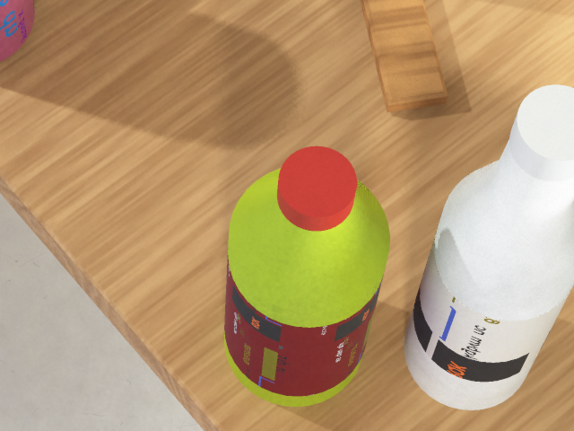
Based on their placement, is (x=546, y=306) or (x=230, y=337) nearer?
(x=546, y=306)

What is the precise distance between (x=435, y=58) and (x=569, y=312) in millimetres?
143

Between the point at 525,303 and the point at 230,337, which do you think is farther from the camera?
the point at 230,337

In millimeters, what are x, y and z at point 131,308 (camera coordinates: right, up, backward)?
(-73, -44, -838)

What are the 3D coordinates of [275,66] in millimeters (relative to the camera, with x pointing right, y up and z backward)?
(-6, 74, -895)

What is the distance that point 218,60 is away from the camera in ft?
2.935

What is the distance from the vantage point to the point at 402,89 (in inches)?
34.62

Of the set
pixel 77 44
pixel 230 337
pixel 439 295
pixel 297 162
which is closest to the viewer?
pixel 297 162

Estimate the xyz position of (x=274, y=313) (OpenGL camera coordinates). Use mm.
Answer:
(-5, -40, -723)

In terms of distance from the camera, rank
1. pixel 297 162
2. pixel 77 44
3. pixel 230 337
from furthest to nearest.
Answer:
pixel 77 44 → pixel 230 337 → pixel 297 162

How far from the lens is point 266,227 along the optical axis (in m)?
0.702

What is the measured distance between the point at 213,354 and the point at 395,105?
0.155 meters

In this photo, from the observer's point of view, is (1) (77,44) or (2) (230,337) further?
(1) (77,44)

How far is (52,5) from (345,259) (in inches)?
10.81

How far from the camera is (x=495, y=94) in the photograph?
2.934ft

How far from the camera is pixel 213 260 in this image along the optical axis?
0.850m

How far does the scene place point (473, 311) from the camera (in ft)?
2.366

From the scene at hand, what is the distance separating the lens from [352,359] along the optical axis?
0.795m

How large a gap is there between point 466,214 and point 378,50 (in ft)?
0.704

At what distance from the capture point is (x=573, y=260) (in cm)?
69.7

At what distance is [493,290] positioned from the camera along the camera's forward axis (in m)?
0.698

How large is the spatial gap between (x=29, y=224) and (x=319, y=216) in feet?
0.815

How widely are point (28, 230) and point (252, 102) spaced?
100.4 centimetres
